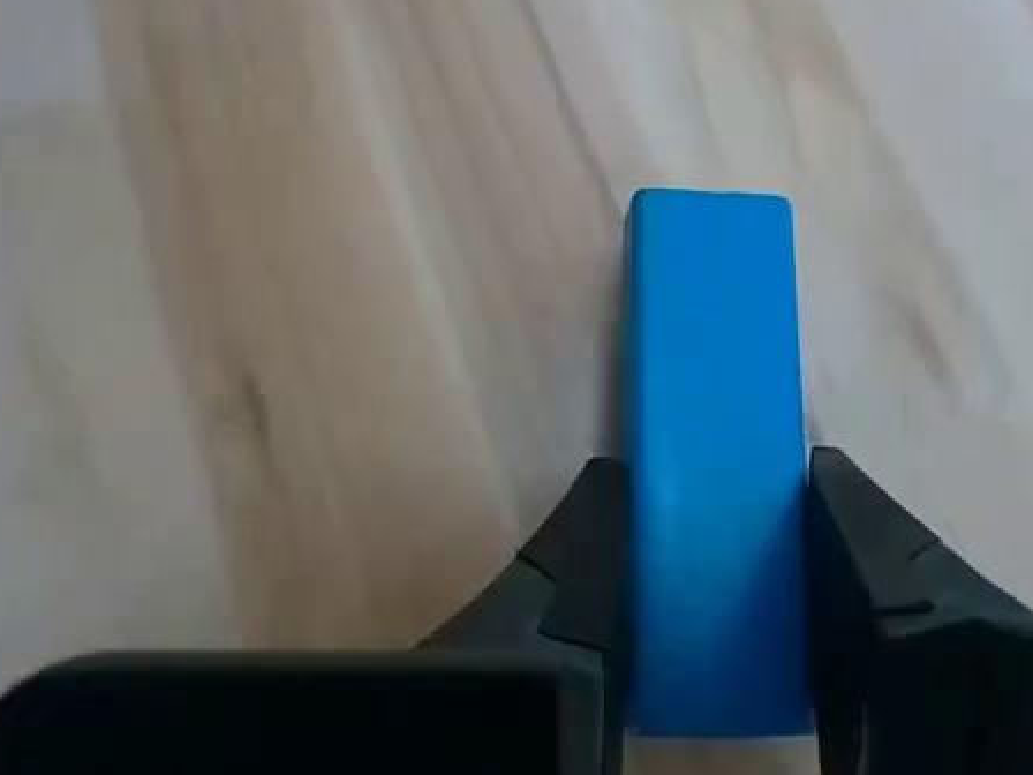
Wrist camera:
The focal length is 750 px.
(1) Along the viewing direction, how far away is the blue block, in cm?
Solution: The blue block sits about 10.4 cm away.
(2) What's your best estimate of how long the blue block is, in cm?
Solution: I'd say 7.4 cm.
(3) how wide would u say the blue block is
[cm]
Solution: Just about 2.4 cm.
